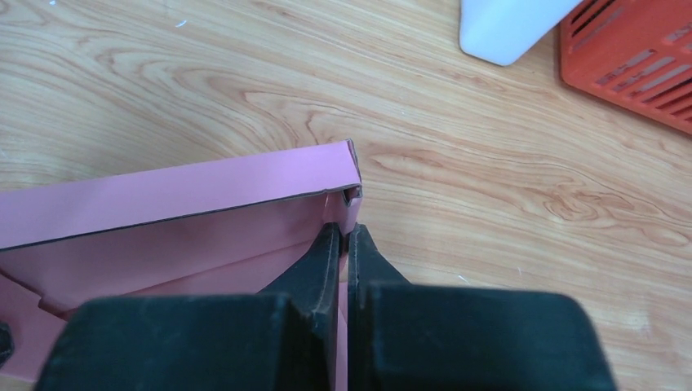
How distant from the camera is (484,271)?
0.208 meters

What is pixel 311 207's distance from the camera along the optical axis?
0.471 feet

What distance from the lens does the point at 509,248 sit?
0.717ft

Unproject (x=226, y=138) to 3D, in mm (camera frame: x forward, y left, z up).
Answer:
(191, 64, 30)

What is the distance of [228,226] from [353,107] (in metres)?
0.118

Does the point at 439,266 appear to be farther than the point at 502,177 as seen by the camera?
No

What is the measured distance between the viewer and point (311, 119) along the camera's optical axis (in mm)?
209

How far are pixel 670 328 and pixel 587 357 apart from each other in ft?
0.961

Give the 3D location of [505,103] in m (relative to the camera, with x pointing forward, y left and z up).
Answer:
(0.257, -0.120, 0.067)

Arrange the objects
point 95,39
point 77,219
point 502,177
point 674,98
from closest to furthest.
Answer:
point 77,219, point 95,39, point 502,177, point 674,98

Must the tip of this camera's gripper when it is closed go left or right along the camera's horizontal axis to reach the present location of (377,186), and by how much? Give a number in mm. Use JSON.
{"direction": "right", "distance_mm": 27}

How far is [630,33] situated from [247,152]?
0.816 ft

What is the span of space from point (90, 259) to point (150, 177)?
5.3 cm

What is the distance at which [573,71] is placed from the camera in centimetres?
26.0

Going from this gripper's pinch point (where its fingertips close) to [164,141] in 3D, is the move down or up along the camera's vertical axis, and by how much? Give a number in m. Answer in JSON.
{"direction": "up", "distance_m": 0.045}

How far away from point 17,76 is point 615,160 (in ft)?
1.272

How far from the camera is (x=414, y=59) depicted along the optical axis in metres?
0.246

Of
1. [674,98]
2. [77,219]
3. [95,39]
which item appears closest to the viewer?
[77,219]

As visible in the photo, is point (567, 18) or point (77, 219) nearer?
point (77, 219)

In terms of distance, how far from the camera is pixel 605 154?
268 mm

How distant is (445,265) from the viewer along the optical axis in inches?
7.98

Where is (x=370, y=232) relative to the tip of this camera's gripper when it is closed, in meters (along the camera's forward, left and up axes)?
(0.048, -0.022, -0.004)

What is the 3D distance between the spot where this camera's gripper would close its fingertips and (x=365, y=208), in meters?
0.056

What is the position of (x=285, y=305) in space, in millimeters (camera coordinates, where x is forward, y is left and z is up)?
(36, 6, -12)

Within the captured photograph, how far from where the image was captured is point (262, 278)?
167 mm

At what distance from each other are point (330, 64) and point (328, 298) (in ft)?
0.599
